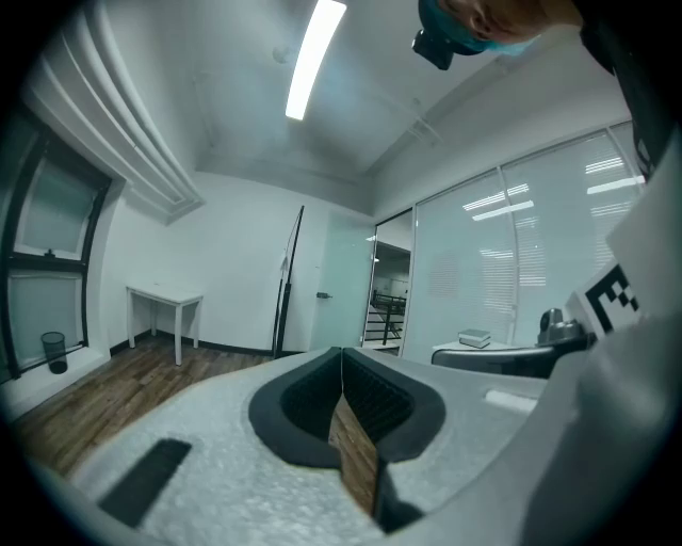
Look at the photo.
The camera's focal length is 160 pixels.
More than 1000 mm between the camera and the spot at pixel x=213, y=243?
yes
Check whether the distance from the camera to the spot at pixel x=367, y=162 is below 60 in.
no
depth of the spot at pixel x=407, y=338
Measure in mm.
1724 mm
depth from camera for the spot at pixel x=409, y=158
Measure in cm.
213.2 cm
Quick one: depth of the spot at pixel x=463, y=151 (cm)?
133.8 cm
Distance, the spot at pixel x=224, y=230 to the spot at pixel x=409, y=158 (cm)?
299.2 cm
